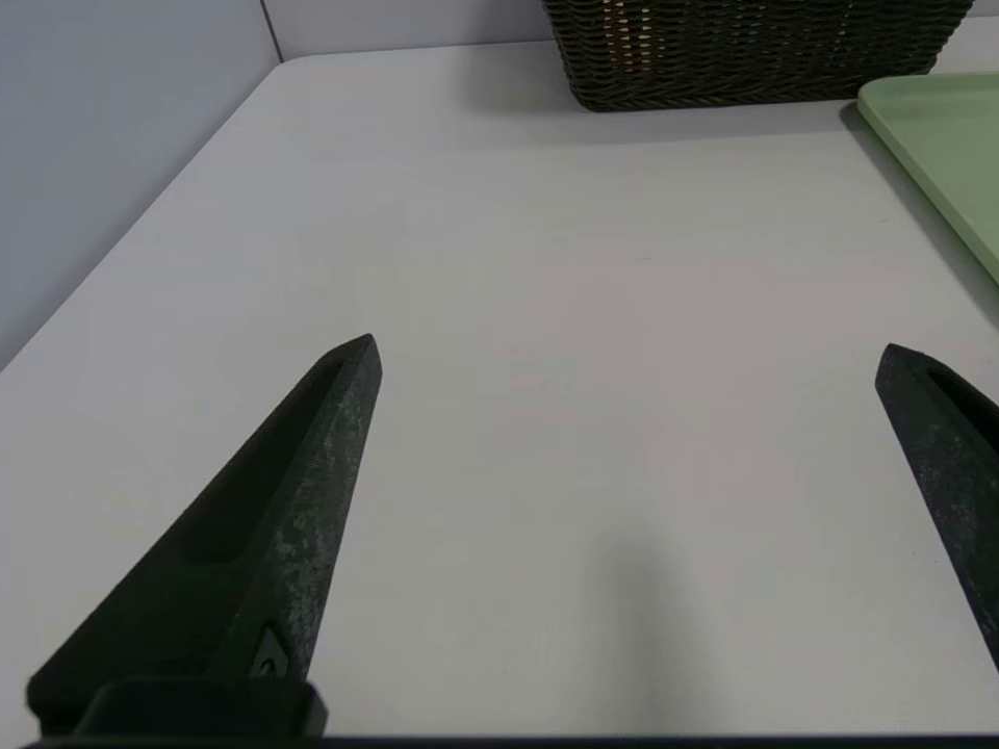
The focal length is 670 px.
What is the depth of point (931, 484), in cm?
10.5
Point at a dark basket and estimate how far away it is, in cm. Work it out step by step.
Location: (753, 52)
Opposite edges: (561, 56), (938, 56)
Span in the image = 938 - 561 = 377 px
Physical span ~ 23.9 cm
Distance from the camera = focal length * physical span / span in the image = 670 * 23.9 / 377 = 42.5 cm
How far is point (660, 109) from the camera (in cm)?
44.6
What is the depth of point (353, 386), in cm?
10.7
